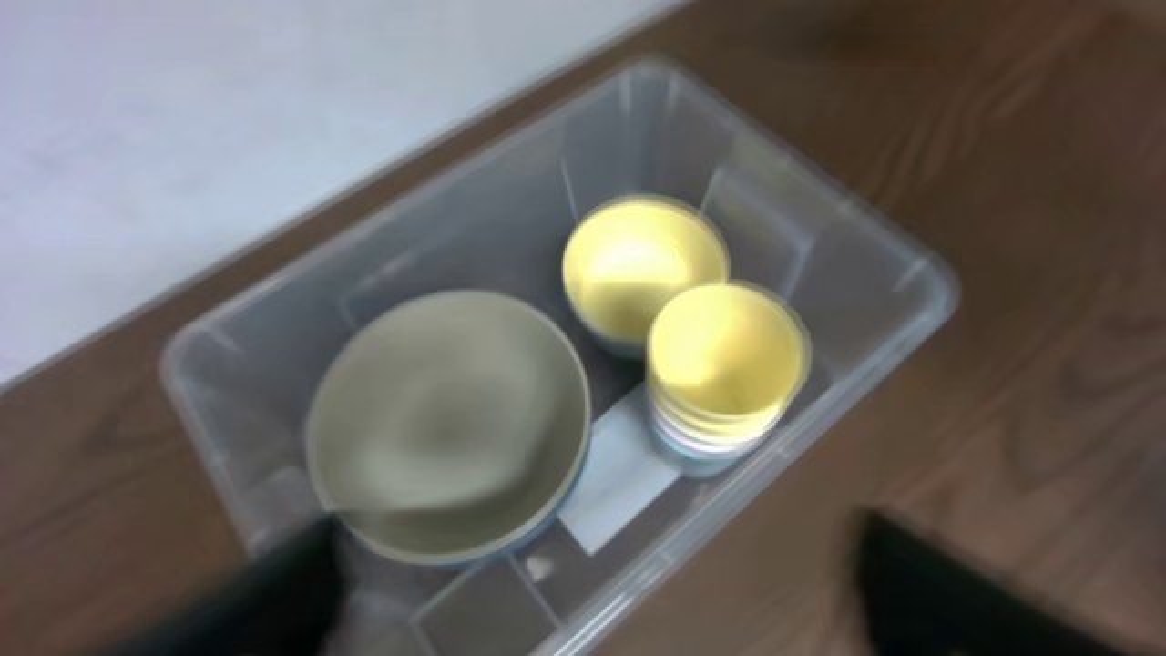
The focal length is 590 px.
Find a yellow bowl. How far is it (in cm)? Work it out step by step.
Location: (645, 252)
Edge pixels: (576, 313), (697, 214)
Size in the image = √((697 - 576)² + (313 - 214)²) = 156 px
Actual size ≈ 11.8 cm
Distance = focal length · actual size / size in the image = 590 · 11.8 / 156 = 44.6 cm
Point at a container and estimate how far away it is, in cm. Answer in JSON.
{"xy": [645, 135], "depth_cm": 47.6}
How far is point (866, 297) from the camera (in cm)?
39.4
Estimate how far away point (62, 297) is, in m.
0.449
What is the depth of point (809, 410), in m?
0.312
